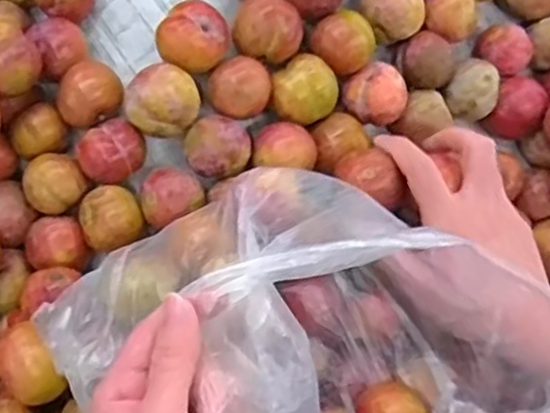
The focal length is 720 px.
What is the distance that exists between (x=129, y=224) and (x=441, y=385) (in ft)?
0.727

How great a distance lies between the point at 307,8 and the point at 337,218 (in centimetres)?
15.8

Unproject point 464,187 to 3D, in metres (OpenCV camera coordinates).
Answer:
(0.119, -0.012, 0.475)

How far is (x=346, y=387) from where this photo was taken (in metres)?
0.470

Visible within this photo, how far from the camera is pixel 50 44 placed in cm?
49.0

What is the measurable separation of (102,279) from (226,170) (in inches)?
4.49

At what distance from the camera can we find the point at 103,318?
0.392 metres

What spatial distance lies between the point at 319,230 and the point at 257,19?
15.7 centimetres

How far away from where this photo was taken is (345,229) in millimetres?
445

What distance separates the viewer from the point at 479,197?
468mm

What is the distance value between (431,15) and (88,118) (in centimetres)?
25.7

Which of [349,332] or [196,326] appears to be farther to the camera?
[349,332]

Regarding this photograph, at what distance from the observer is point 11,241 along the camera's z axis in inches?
18.92

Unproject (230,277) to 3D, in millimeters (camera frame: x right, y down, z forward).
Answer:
(-22, 34, 353)

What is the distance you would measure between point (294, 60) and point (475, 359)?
0.227 metres

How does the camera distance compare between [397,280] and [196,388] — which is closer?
[196,388]

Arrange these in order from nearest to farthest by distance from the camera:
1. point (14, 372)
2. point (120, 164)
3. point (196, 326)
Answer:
point (196, 326) < point (14, 372) < point (120, 164)

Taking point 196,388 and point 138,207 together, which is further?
point 138,207

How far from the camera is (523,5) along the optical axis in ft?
1.903

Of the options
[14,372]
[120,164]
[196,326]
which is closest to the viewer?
[196,326]

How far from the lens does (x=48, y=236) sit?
0.471 m

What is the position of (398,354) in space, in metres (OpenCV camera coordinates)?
(0.079, 0.095, 0.477)

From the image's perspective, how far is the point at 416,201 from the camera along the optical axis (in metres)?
0.469
